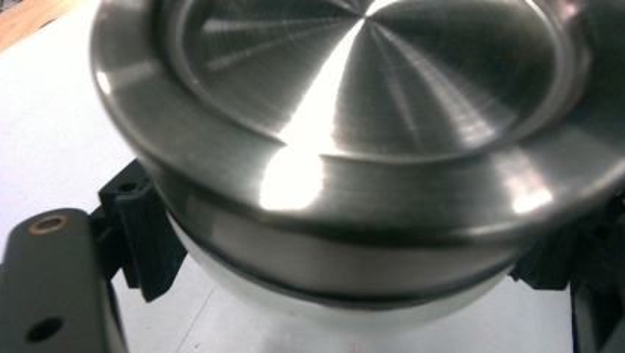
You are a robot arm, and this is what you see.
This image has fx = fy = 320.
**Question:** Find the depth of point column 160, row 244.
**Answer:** 0.081 metres

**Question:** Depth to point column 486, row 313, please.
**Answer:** 0.187 metres

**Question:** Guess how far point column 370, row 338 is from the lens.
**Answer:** 0.177 metres

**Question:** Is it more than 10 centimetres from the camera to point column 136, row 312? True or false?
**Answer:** true

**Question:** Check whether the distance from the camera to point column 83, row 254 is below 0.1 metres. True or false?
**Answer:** true

